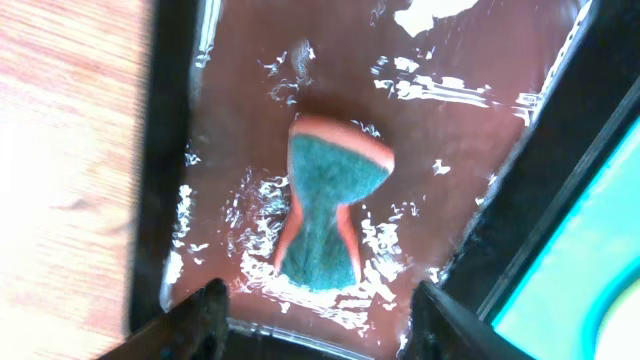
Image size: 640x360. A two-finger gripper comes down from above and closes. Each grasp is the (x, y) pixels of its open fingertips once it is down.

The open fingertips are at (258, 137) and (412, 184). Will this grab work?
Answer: Yes

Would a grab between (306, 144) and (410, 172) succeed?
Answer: No

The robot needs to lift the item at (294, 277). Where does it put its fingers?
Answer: [[273, 191], [373, 210]]

